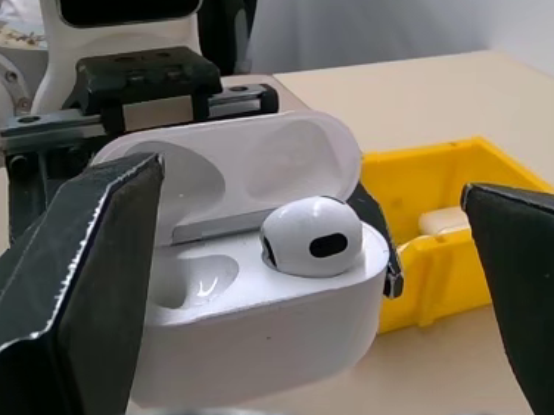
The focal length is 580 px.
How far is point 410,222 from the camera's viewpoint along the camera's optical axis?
1.411 ft

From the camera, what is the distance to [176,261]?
0.110 meters

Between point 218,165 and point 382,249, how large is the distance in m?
0.036

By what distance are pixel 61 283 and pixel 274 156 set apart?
0.062m

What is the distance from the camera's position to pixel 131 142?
0.111 metres

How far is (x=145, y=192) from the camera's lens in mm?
91

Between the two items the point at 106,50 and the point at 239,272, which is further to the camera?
the point at 106,50

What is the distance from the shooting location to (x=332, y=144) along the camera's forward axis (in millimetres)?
120

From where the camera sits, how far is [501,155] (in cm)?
42.5

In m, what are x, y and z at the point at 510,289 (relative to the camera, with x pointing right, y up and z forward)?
(0.035, -0.012, 0.089)

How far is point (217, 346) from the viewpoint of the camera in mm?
104

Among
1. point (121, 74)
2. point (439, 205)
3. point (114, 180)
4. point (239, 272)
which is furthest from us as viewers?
point (439, 205)

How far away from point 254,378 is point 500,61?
84.5 cm

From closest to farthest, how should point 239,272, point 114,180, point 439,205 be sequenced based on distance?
point 114,180 → point 239,272 → point 439,205

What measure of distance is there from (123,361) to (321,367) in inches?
2.04

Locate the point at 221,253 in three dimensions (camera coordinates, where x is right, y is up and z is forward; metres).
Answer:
(-0.010, -0.009, 0.112)

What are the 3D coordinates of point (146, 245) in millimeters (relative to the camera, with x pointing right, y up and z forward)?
(-21, -6, 94)

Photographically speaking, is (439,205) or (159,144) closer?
(159,144)

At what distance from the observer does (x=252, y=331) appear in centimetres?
10.5

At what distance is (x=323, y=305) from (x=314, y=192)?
0.96 inches

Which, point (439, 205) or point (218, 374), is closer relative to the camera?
point (218, 374)

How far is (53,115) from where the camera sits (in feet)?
0.477
